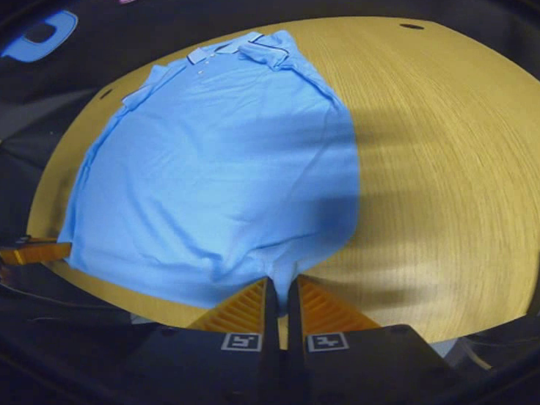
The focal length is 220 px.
Question: Would you say the spot at pixel x=393, y=144 is behind the spot at pixel x=311, y=336, depth-wise, from the camera's view? Answer yes or no.
Answer: yes

Question: From the camera, how far is the spot at pixel x=373, y=107, in millimetres?
Answer: 185 mm

Question: Pick the farther one: the spot at pixel x=370, y=53 or the spot at pixel x=241, y=213.
Answer: the spot at pixel x=370, y=53

Question: Of the spot at pixel x=367, y=286 and the spot at pixel x=256, y=209, which has the smaller depth?
Answer: the spot at pixel x=367, y=286

